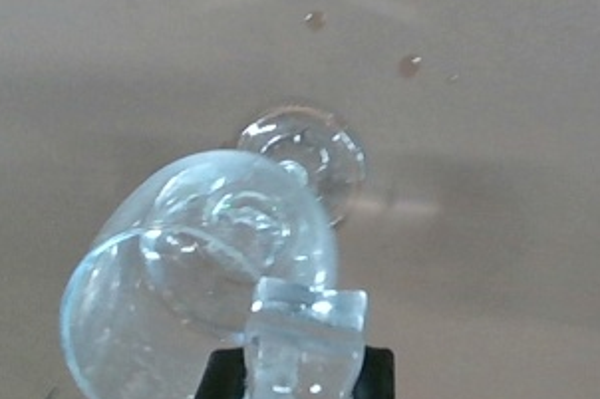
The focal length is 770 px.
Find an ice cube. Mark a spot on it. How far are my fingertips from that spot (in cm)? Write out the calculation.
Where the fingertips would meet: pixel (299, 392), depth ≈ 16.4 cm
Ice cube: pixel (304, 364), depth ≈ 14.4 cm
Forward = object depth − fingertip depth = 14.4 − 16.4 = -2.0 cm
Right of the fingertips ≈ 0.2 cm
Down from the fingertips ≈ -1.2 cm
Total distance = √(forward² + right² + down²) = √((-2.0)² + 0.2² + (-1.2)²) = 2.3 cm
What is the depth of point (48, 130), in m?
0.42
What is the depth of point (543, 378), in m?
0.41
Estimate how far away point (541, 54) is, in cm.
38.1
